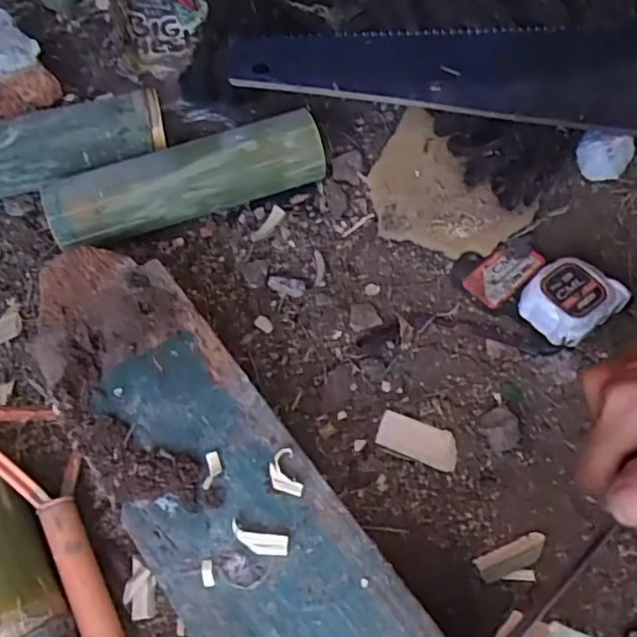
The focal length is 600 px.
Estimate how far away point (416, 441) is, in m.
0.429
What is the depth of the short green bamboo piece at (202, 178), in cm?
50.7
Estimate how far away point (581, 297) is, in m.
0.445
